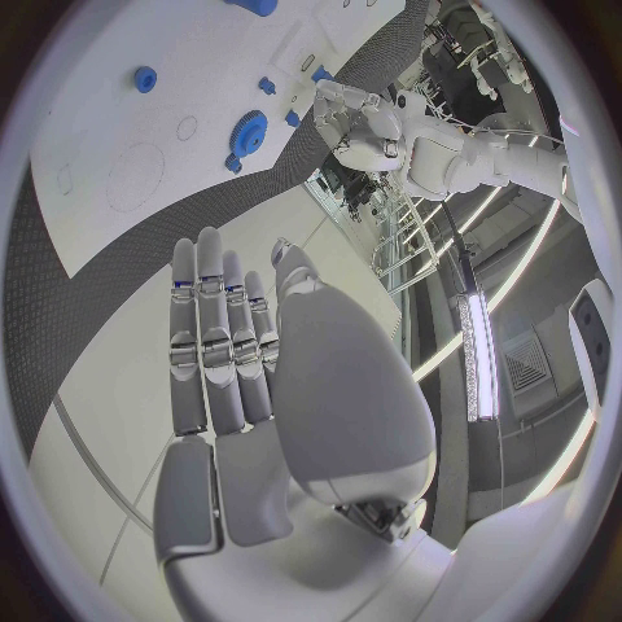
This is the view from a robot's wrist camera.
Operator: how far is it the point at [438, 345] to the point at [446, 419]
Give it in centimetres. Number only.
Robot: 81.5
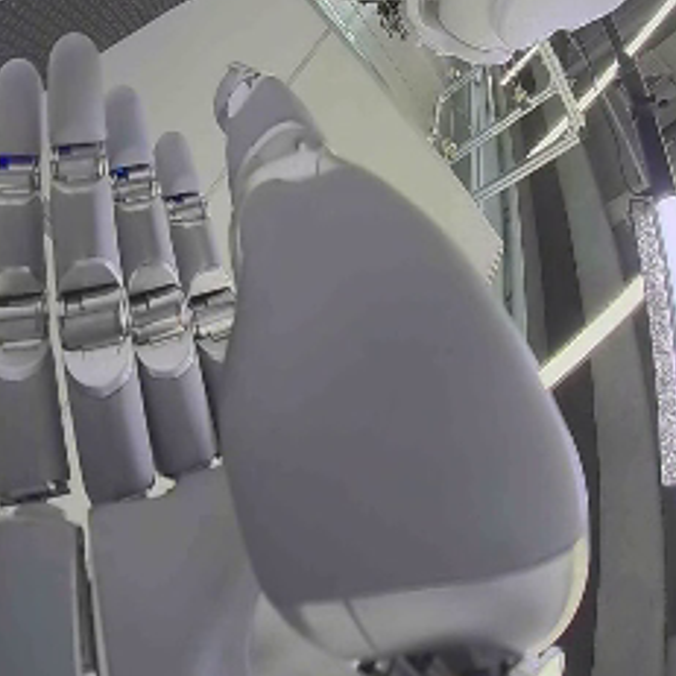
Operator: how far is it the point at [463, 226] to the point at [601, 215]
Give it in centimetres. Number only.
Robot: 172.3
